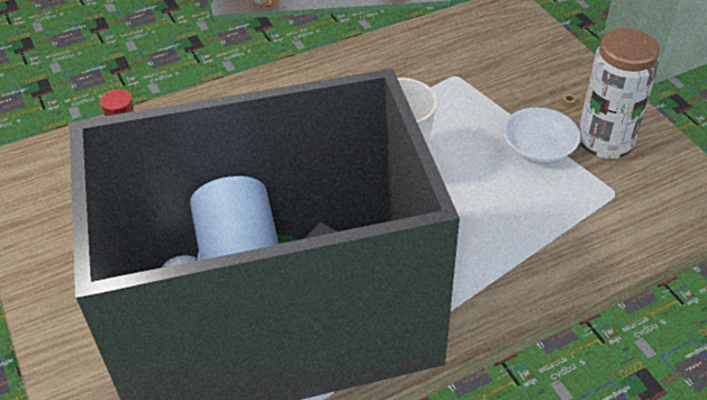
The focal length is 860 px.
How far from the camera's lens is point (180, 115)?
787 millimetres

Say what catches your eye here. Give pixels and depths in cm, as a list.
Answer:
- jar (618, 92): 96.2 cm
- bowl (541, 134): 107.0 cm

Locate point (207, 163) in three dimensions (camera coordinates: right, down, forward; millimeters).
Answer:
(-141, -35, 837)

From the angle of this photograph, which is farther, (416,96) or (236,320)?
(416,96)

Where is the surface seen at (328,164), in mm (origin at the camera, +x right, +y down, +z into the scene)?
(-25, -36, 878)

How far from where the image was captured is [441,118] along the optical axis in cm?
110.0

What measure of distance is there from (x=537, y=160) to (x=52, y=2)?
5.970ft

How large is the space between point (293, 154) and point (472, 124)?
0.321 m

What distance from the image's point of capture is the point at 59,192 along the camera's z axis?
1.027 meters

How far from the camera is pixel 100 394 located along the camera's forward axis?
2.754 feet

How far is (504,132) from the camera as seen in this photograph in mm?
1047

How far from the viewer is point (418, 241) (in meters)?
0.697

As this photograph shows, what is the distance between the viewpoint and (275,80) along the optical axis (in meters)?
1.161

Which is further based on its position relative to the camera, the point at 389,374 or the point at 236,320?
the point at 389,374

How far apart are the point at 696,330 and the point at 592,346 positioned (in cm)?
21.0

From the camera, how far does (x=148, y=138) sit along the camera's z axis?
0.798 metres

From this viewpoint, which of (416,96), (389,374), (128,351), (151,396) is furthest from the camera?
(416,96)

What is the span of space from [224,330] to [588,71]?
2.230 ft
